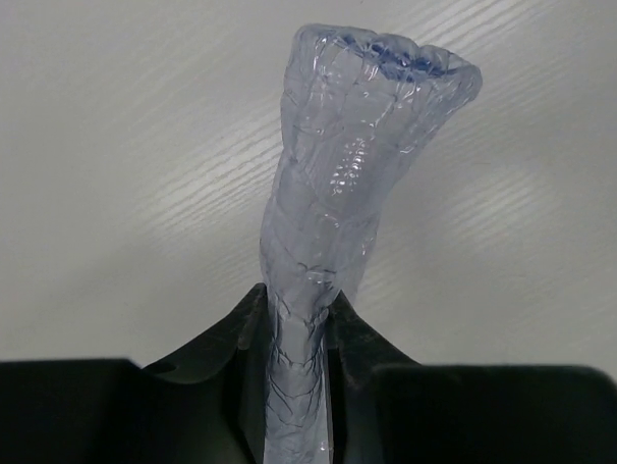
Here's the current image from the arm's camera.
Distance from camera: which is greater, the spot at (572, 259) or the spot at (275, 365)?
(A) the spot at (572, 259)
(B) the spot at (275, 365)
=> (A)
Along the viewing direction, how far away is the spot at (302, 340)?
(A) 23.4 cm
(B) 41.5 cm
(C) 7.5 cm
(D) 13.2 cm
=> (D)
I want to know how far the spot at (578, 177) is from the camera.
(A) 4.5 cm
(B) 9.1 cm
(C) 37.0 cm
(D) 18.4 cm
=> (D)
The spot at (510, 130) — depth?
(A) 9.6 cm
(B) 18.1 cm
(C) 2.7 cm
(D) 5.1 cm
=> (B)
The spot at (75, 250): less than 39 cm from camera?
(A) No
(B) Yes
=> (B)
